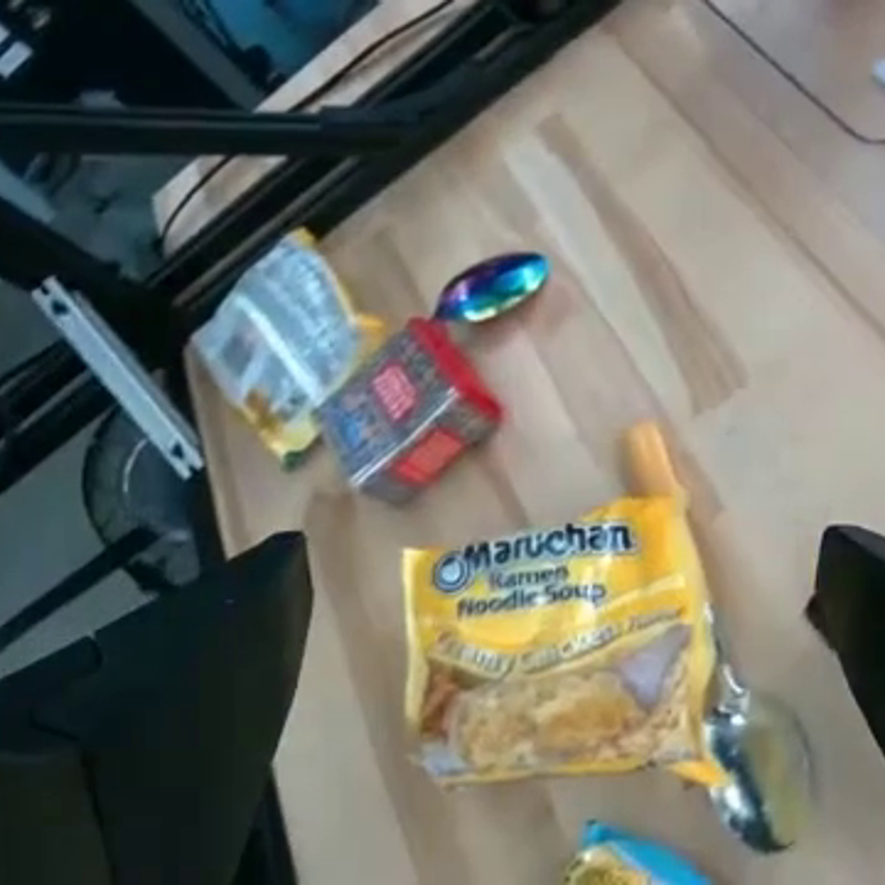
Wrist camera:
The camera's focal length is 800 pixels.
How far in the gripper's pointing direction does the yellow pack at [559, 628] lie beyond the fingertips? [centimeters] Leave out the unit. 19.1
